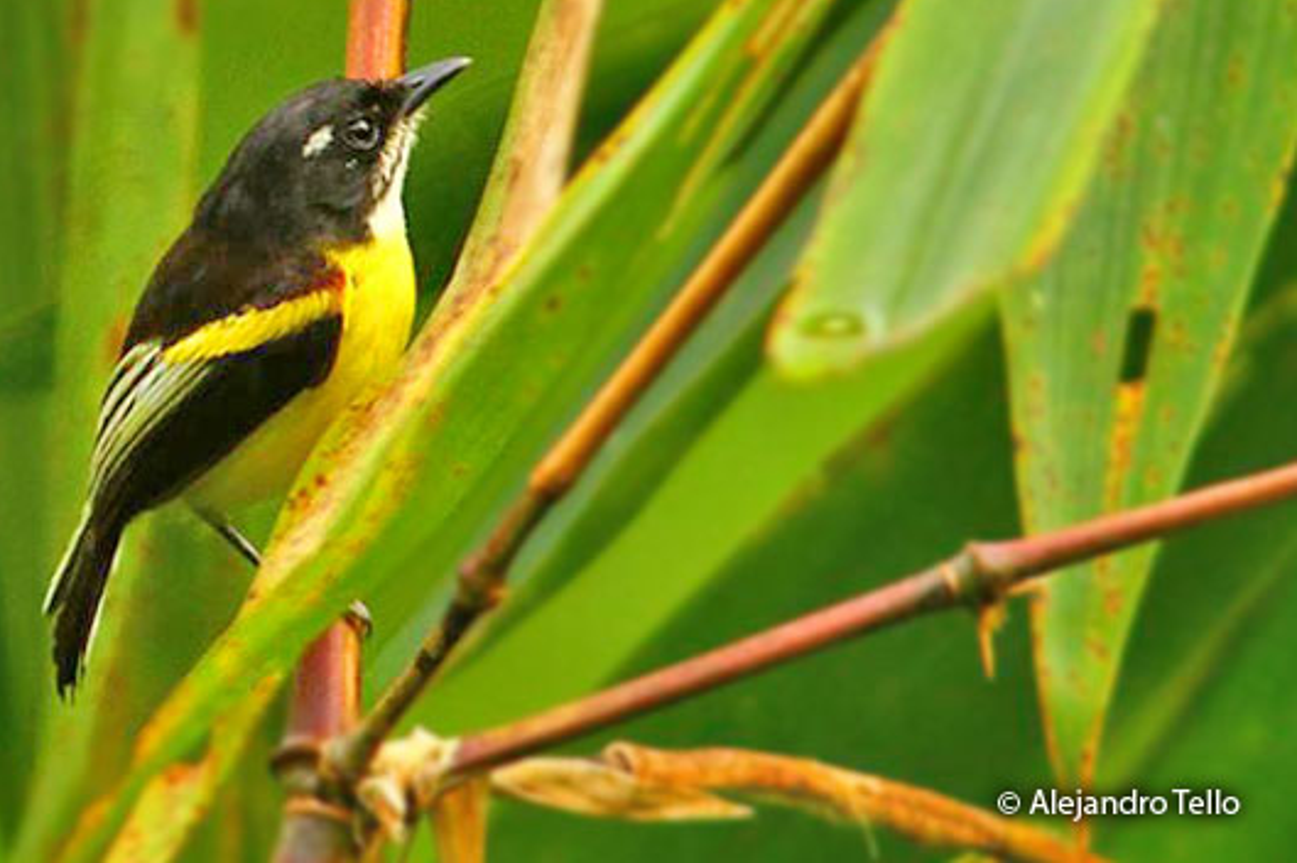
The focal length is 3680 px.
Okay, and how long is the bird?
9.7 cm

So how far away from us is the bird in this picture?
49.9 cm

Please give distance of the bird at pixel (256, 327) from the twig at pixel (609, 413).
7.1 cm

